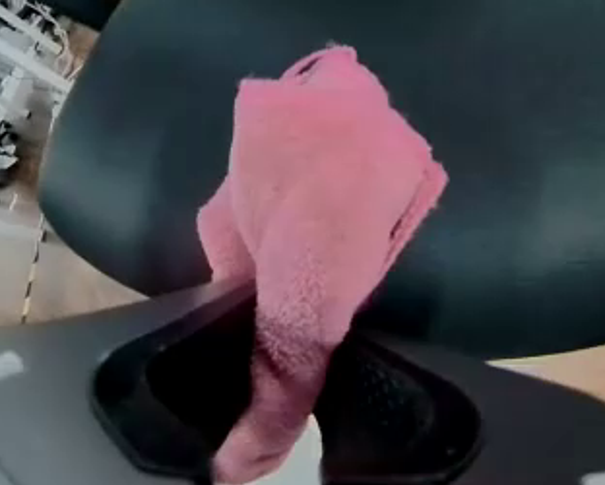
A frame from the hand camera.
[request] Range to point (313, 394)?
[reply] That's 4.0 in.
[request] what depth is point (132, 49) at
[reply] Roughly 6.6 in.
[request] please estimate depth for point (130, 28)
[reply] It's 7.0 in away.
